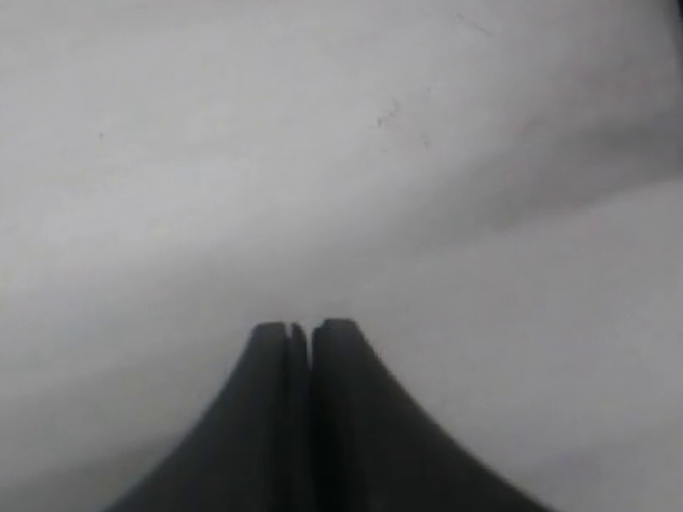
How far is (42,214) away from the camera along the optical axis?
0.698ft

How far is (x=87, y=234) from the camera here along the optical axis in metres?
0.21

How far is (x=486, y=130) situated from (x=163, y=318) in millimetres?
104

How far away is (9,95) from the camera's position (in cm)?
21.2

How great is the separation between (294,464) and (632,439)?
0.578 ft

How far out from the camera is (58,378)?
0.698ft

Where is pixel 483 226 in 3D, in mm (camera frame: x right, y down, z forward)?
(40, -8, 231)

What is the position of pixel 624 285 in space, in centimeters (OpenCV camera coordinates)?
(7.9, 0.8, 23.6)

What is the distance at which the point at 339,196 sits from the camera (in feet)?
0.74

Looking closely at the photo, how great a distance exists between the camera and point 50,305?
8.38 inches

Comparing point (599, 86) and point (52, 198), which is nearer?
point (52, 198)

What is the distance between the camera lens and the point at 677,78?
0.785 ft

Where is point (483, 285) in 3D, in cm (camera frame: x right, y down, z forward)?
(3.9, 0.8, 23.0)

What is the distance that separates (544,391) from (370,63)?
0.338 feet

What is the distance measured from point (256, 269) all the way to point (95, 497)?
0.07 meters

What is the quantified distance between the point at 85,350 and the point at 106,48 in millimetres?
81

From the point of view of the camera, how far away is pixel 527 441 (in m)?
0.23

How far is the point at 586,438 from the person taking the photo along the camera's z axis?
0.768ft

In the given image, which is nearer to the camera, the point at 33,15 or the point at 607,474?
the point at 33,15

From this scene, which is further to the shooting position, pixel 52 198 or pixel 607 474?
pixel 607 474

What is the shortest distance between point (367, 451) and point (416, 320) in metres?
0.15
